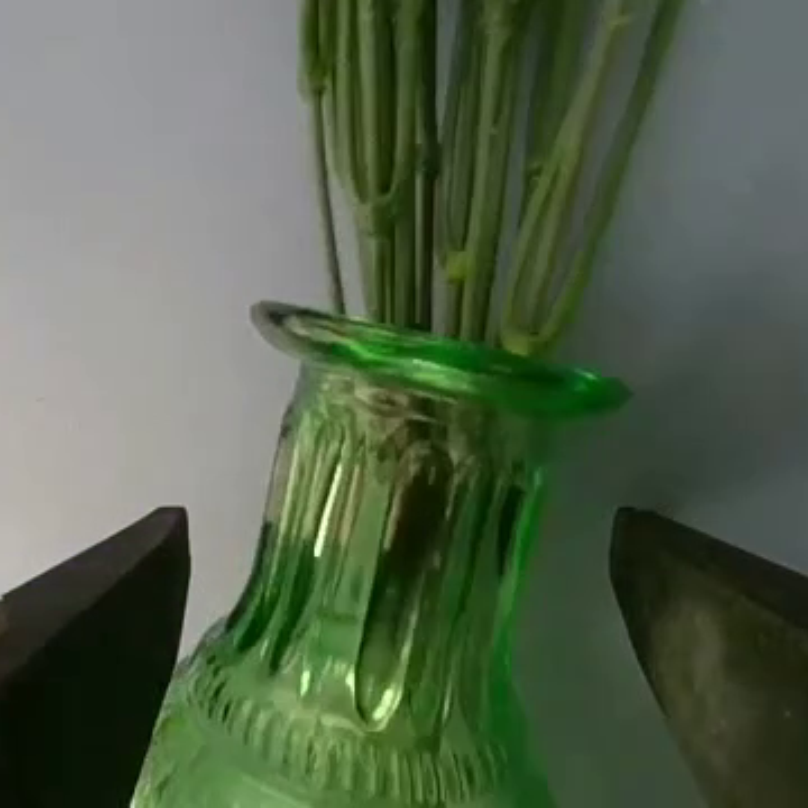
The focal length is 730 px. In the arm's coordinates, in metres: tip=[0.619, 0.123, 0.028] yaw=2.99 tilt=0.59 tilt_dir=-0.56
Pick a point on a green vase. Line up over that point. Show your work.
Green vase: pixel (344, 705)
Spot straight below the gripper: (405, 538)
Error right in the image ≈ 0.006 m, ignoring height (the point only appears left of the landing spot because of the viewpoint)
Error up in the image ≈ -0.012 m
Image right, in the arm's axes = (cos(yaw), sin(yaw)) = (cos(2.99), sin(2.99)) = (-0.989, 0.151)
Image up, in the arm's axes = (-sin(yaw), cos(yaw)) = (-0.151, -0.989)
Move = error right × image right + error up × image up = 0.006 × (-0.989, 0.151) + (-0.012) × (-0.151, -0.989) = (-0.004, 0.013) m
Target = tip + move = (0.619, 0.123) + (-0.004, 0.013) = (0.615, 0.136) m
Length of the move = √((-0.004)² + 0.013²) = 0.014 m
Already lined up (within 0.02 m)? 0.014 < 0.02, so yes
